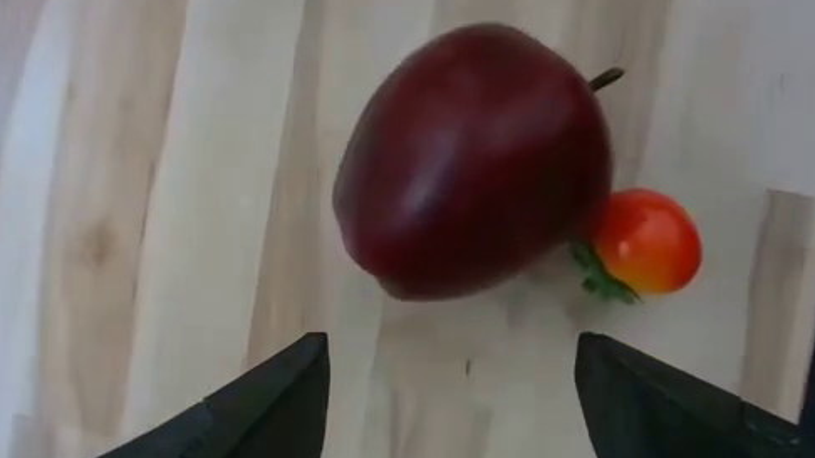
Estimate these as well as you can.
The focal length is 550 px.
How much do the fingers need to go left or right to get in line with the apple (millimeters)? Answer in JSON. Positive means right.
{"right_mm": 5}

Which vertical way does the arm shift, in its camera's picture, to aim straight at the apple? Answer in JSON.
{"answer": "up"}

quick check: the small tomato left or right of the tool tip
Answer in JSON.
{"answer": "right"}

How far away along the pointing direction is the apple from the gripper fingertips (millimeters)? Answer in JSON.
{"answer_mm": 29}

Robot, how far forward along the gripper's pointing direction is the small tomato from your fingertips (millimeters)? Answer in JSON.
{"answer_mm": 49}

